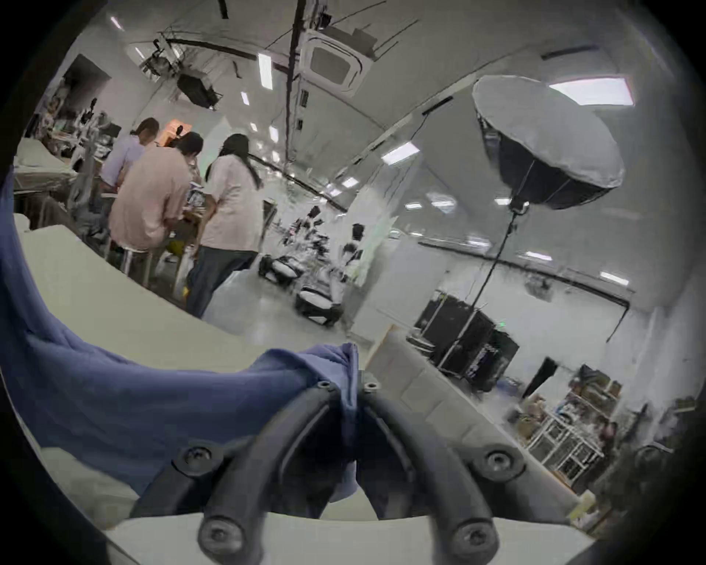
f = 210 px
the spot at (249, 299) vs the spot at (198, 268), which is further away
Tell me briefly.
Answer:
The farther one is the spot at (249, 299).
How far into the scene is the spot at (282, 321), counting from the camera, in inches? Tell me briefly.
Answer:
Close to 95.9 inches.
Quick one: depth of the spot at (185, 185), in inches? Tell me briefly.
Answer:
Estimated at 35.6 inches.
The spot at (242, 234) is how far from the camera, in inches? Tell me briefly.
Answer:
Looks like 41.0 inches.
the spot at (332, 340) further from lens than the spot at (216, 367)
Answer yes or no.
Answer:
yes
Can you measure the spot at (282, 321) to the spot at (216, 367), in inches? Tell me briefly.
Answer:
Best guess: 73.4 inches.
